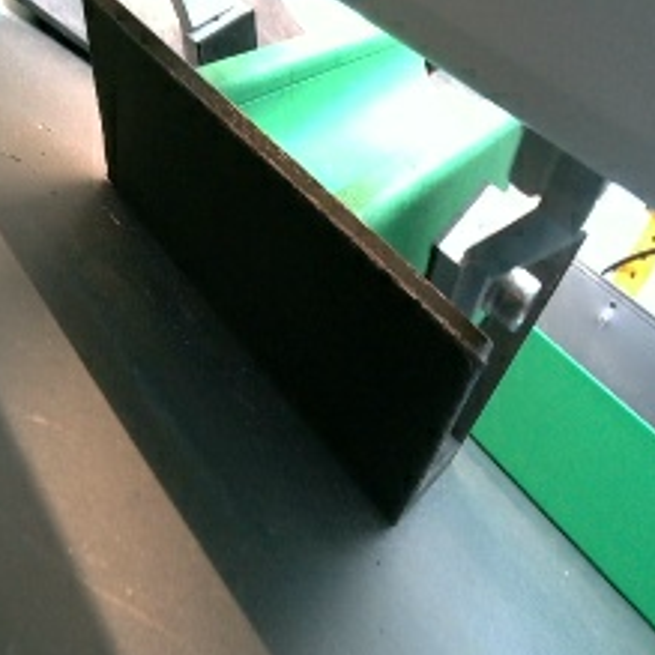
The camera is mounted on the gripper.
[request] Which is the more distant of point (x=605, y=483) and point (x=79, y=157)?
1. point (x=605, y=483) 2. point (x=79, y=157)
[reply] 1
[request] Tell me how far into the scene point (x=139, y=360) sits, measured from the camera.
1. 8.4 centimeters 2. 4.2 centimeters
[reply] 1
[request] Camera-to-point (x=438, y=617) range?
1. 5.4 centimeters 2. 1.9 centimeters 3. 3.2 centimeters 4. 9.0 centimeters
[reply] 4
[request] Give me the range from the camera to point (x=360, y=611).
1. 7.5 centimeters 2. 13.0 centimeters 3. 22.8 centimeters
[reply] 1
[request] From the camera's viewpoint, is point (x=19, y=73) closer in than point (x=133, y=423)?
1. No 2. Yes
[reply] 1
